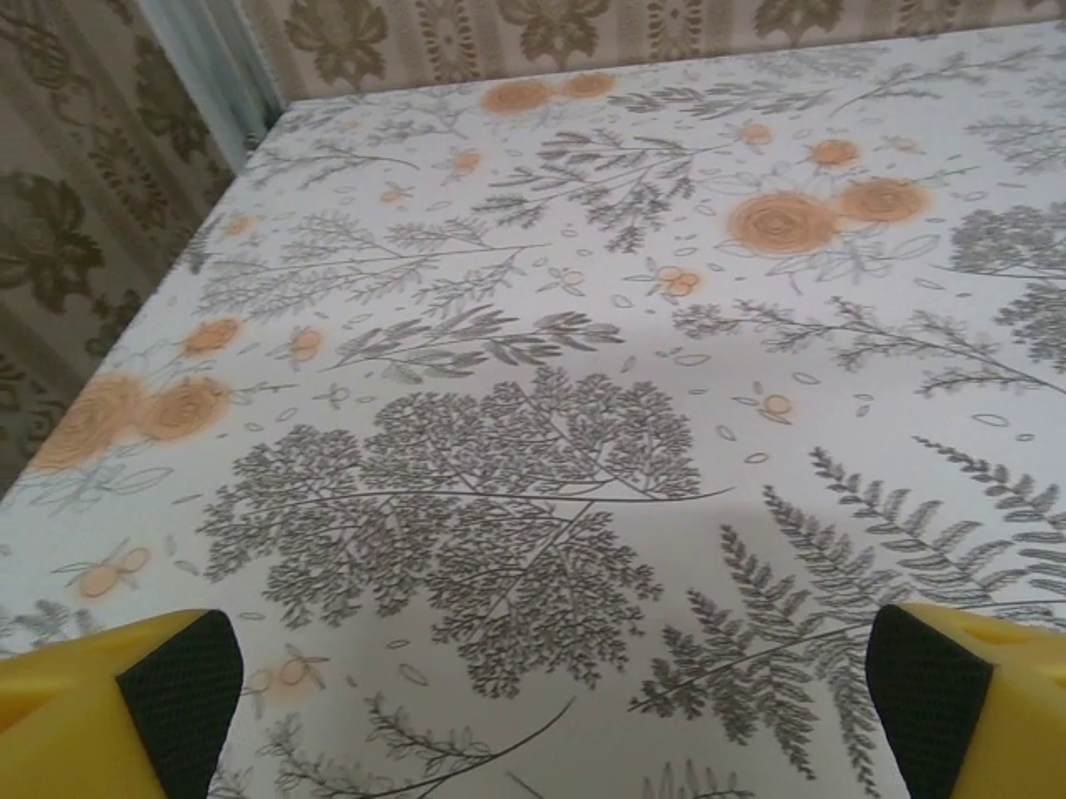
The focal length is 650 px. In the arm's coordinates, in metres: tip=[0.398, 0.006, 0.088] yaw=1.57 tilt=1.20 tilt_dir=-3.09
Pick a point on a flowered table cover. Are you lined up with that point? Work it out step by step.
Flowered table cover: pixel (550, 333)
Going straight down, the gripper lands at: (596, 764)
Gap right in the picture ≈ -0.007 m
Gap up in the picture ≈ 0.140 m
Picture right, in the arm's axes = (cos(yaw), sin(yaw)) = (cos(1.57), sin(1.57)) = (0.001, 1.000)
Picture up, in the arm's axes = (-sin(yaw), cos(yaw)) = (-1.000, 0.001)
Move = gap right · picture right + gap up · picture up = -0.007 · (0.001, 1.000) + 0.140 · (-1.000, 0.001) = (-0.140, -0.007) m
New position = tip + move = (0.398, 0.006) + (-0.140, -0.007) = (0.258, -0.001) m
Length of the move = √((-0.140)² + (-0.007)²) = 0.140 m
Lined up (within 0.02 m)? 0.140 ≥ 0.02, so no
